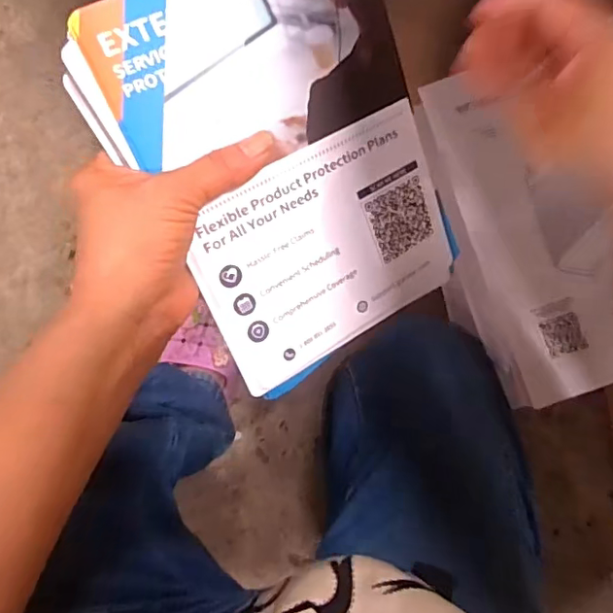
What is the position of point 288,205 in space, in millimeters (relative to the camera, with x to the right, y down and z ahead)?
(-10, -56, 296)

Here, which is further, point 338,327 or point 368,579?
point 338,327

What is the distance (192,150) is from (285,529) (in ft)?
1.918

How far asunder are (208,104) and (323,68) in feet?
0.215

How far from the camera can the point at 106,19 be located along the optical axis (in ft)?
0.792

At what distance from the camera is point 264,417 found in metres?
0.719

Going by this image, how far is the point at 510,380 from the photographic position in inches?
18.44

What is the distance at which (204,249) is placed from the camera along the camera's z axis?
284mm

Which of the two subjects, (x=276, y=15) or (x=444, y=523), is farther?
(x=444, y=523)

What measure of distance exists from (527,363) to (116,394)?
33.9 centimetres

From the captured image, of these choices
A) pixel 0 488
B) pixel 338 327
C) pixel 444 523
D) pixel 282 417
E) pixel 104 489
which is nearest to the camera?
pixel 0 488

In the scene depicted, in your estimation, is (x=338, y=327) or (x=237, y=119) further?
(x=338, y=327)

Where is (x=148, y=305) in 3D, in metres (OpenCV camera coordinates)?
(-0.072, -0.001, 0.249)

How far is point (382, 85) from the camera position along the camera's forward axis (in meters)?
0.299

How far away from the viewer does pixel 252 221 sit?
0.290 m

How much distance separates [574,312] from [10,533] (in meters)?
0.421

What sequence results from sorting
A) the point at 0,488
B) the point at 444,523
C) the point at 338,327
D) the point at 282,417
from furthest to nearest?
the point at 282,417 > the point at 444,523 > the point at 338,327 > the point at 0,488

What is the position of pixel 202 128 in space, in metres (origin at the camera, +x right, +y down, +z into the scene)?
(-0.053, -0.091, 0.271)

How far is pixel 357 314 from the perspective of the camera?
332 millimetres

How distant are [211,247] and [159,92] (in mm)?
80

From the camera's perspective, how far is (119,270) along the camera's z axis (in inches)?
9.35

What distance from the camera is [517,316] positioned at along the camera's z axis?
0.462 metres

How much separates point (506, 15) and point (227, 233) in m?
0.193
